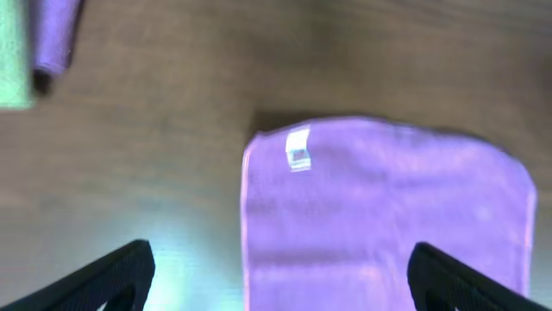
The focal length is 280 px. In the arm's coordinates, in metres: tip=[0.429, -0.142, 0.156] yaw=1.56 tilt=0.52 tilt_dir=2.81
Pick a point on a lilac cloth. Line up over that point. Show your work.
Lilac cloth: at (403, 185)
Spot straight below the gripper: (245, 199)
Gap right in the picture ≈ 0.155 m
Gap up in the picture ≈ 0.014 m
Picture right, in the arm's axes = (cos(yaw), sin(yaw)) = (cos(1.56), sin(1.56)) = (0.011, 1.000)
Picture up, in the arm's axes = (-sin(yaw), cos(yaw)) = (-1.000, 0.011)
Move = gap right * picture right + gap up * picture up = 0.155 * (0.011, 1.000) + 0.014 * (-1.000, 0.011) = (-0.012, 0.155) m
Goal = tip + move = (0.429, -0.142) + (-0.012, 0.155) = (0.417, 0.013) m
Distance to move = sqrt((-0.012)^2 + 0.155^2) = 0.155 m
Lined up before the move (within 0.02 m)? 0.155 >= 0.02, so no
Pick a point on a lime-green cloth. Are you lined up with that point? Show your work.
Lime-green cloth: at (15, 98)
Spot straight below the gripper: (245, 199)
Gap right in the picture ≈ -0.173 m
Gap up in the picture ≈ 0.077 m
Picture right, in the arm's axes = (cos(yaw), sin(yaw)) = (cos(1.56), sin(1.56)) = (0.011, 1.000)
Picture up, in the arm's axes = (-sin(yaw), cos(yaw)) = (-1.000, 0.011)
Move = gap right * picture right + gap up * picture up = -0.173 * (0.011, 1.000) + 0.077 * (-1.000, 0.011) = (-0.079, -0.172) m
Goal = tip + move = (0.429, -0.142) + (-0.079, -0.172) = (0.350, -0.314) m
Distance to move = sqrt((-0.079)^2 + (-0.172)^2) = 0.189 m
Lined up (within 0.02 m)? 0.189 >= 0.02, so no
